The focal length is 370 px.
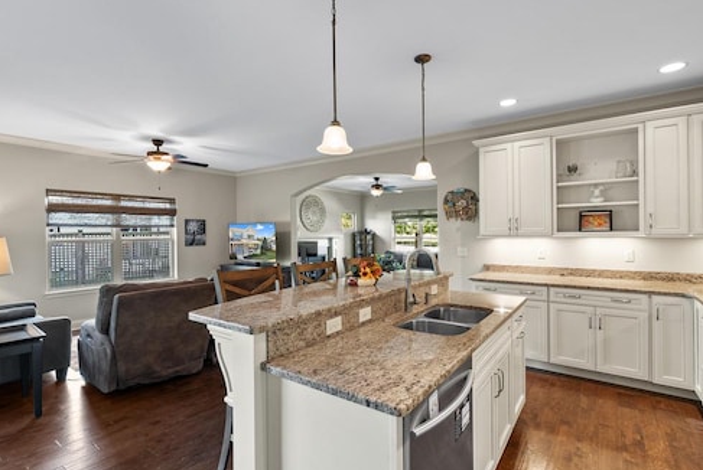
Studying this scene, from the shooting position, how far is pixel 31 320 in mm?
3861

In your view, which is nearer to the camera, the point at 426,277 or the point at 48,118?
the point at 426,277

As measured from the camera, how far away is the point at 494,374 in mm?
2008

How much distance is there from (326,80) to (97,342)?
3111 mm

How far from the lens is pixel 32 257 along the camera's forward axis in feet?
17.6

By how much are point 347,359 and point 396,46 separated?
2.10 meters

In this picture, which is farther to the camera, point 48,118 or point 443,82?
point 48,118

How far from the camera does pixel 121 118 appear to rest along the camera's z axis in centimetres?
420

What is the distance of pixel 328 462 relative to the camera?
1345 millimetres

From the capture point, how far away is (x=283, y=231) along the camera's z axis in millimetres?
7046

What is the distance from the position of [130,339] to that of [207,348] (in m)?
0.78

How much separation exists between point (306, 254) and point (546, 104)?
645 cm

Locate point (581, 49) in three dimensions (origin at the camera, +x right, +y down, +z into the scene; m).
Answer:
(1.64, -1.32, 2.54)

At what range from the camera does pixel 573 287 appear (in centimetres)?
331

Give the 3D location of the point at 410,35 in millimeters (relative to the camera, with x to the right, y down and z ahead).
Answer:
(394, -1306, 2384)

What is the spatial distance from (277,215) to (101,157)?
114 inches

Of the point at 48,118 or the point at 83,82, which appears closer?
the point at 83,82

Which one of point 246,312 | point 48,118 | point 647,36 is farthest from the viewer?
point 48,118

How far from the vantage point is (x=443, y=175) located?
15.6 feet

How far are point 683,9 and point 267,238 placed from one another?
20.4 feet

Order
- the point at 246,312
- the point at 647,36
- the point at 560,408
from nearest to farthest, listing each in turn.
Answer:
1. the point at 246,312
2. the point at 647,36
3. the point at 560,408

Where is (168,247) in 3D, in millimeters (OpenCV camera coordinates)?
(-3316, 218, 6901)

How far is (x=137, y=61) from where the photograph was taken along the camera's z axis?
2.81 metres
